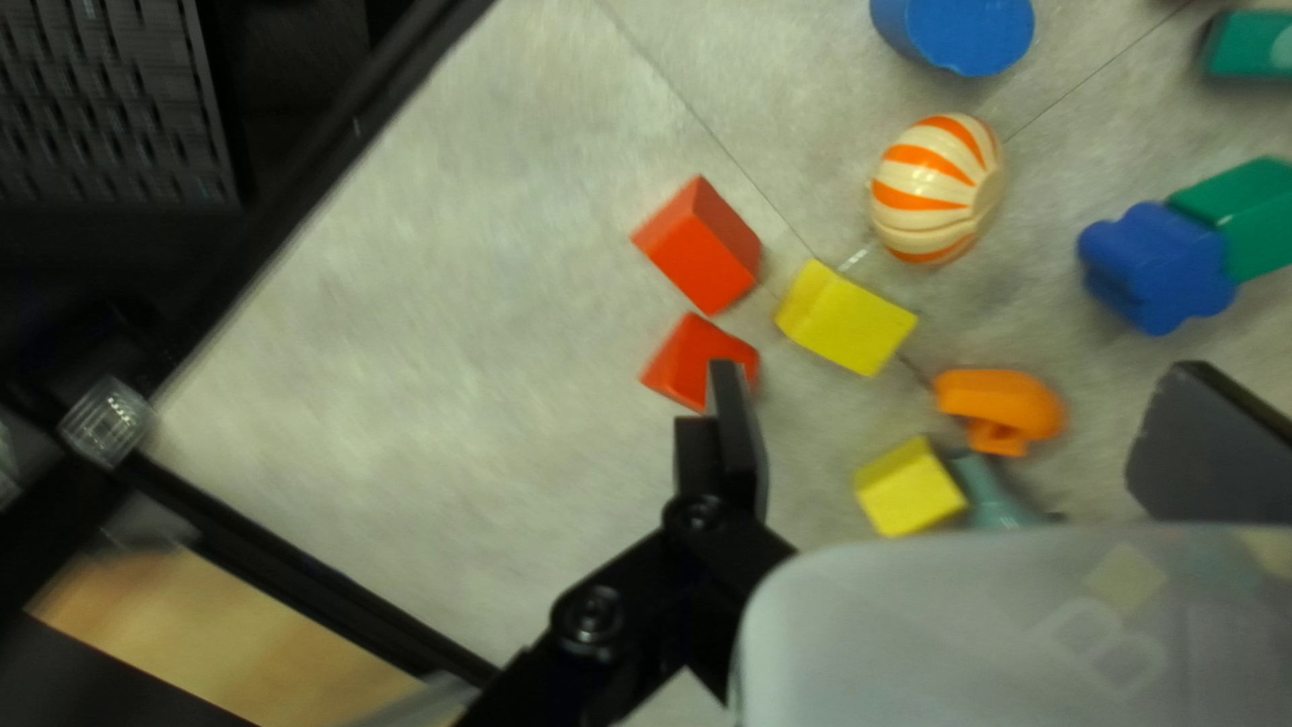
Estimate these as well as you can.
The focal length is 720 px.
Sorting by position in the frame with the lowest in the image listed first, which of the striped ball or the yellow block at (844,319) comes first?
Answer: the yellow block
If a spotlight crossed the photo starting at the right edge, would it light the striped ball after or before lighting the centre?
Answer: before
